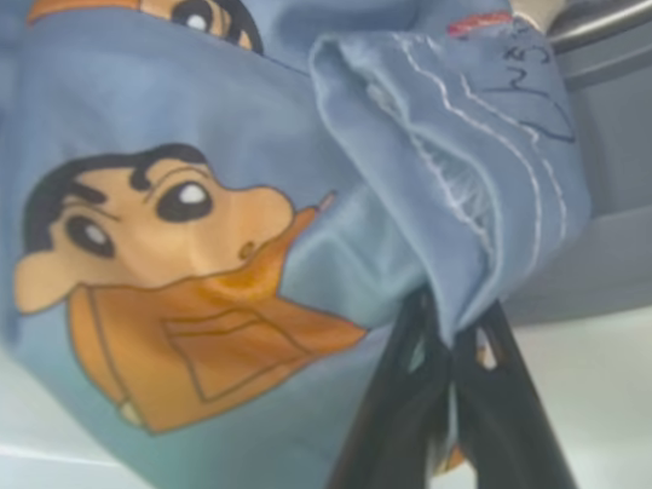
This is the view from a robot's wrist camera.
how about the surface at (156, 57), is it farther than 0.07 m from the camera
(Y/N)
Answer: Y
